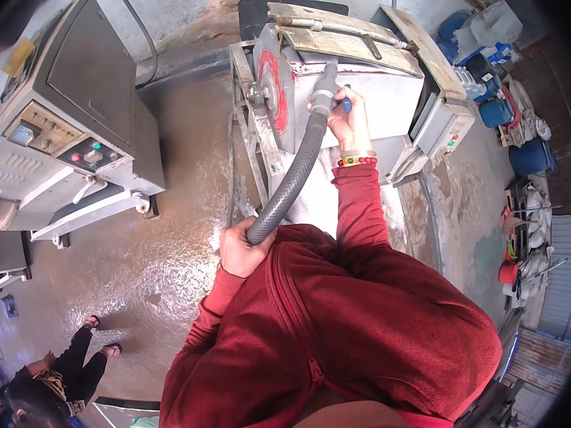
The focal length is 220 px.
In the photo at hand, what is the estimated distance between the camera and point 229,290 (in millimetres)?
312

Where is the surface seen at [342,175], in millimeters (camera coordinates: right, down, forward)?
(95, -64, 355)

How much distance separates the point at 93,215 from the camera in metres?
1.102

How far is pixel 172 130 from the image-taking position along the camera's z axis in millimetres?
1331

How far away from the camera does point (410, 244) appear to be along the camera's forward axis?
151.1cm

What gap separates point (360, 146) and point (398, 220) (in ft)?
4.628

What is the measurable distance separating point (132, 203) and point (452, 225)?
7.963 ft

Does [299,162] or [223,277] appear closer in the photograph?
[299,162]

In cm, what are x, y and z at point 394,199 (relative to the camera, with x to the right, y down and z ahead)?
(82.7, -10.9, 150.7)

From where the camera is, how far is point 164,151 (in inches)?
51.46

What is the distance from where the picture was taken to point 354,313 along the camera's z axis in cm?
18.4

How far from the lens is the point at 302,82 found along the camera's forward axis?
0.467 metres

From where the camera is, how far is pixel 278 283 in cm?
23.5

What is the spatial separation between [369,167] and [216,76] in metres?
1.637

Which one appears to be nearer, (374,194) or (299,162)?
(299,162)

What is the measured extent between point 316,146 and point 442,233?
1.892m

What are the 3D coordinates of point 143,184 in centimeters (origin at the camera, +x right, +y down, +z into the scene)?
(-69.4, -15.0, 91.1)

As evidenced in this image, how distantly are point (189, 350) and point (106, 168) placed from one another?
719mm

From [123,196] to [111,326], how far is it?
1.092 m

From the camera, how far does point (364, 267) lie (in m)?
0.302
